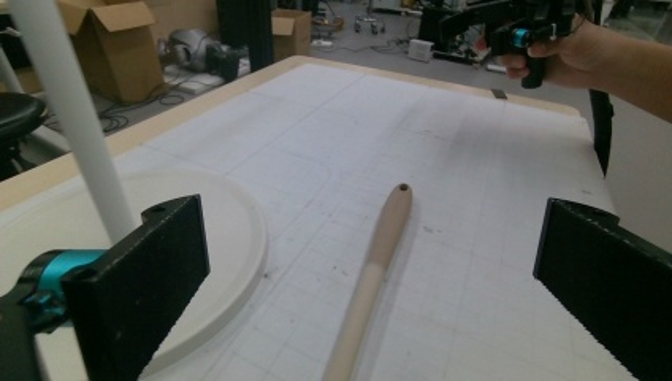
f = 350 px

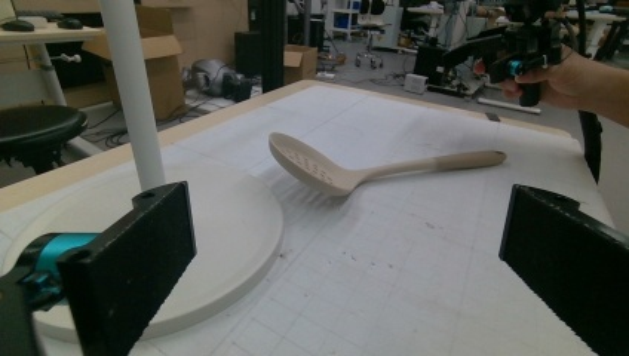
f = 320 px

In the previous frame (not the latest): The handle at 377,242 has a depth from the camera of 277 mm.
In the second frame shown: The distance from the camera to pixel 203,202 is 301 mm.
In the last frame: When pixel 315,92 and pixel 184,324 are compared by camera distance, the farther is pixel 315,92.
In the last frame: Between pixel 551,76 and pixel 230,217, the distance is 412 mm.
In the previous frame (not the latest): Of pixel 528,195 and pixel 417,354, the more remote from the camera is pixel 528,195.
